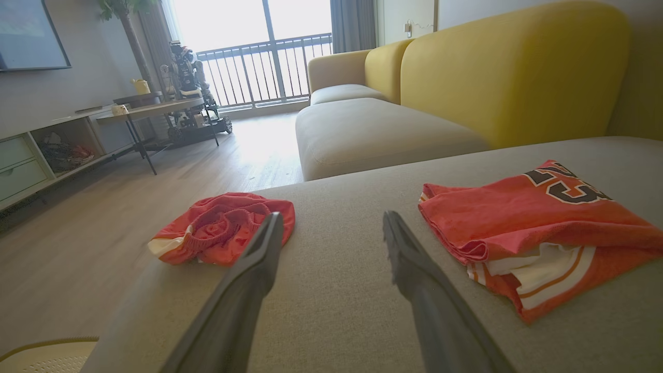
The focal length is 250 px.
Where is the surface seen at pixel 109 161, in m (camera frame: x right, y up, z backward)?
(-2.253, 0.181, -2.540)

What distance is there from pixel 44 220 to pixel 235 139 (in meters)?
1.552

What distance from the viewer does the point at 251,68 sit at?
3669mm

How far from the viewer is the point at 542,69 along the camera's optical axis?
0.656 meters

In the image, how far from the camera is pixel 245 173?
1.716m

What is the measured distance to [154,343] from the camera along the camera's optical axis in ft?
0.807

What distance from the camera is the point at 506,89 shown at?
72.6 cm

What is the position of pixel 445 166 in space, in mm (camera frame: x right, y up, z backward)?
(224, 24, -487)

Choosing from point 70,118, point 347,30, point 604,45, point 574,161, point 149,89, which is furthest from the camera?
point 347,30

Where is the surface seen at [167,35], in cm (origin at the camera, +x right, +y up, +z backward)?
(-201.9, 179.0, -308.5)

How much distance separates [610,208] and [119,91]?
3.613m

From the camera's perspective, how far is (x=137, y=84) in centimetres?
254.1

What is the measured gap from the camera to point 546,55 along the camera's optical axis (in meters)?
0.642

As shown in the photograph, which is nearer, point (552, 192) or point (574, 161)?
point (552, 192)

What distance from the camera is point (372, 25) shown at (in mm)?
3313

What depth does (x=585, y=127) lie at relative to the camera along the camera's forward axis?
2.281 ft

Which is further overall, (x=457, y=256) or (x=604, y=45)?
(x=604, y=45)

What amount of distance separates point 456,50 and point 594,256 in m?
0.952

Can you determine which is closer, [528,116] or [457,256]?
[457,256]

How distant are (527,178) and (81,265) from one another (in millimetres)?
1541

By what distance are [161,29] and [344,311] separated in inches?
158.01

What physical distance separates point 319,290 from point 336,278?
0.90 inches

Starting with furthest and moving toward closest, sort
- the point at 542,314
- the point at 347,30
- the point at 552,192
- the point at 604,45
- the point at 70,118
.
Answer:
1. the point at 347,30
2. the point at 70,118
3. the point at 604,45
4. the point at 552,192
5. the point at 542,314
